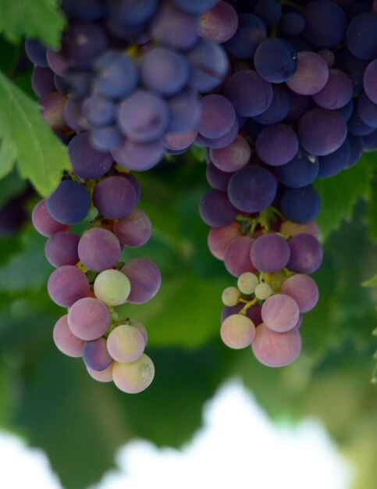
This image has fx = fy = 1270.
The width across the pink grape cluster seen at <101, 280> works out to four centimetres.
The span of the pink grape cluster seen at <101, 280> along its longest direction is seven centimetres.
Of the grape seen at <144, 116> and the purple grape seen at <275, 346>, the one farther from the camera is the purple grape.
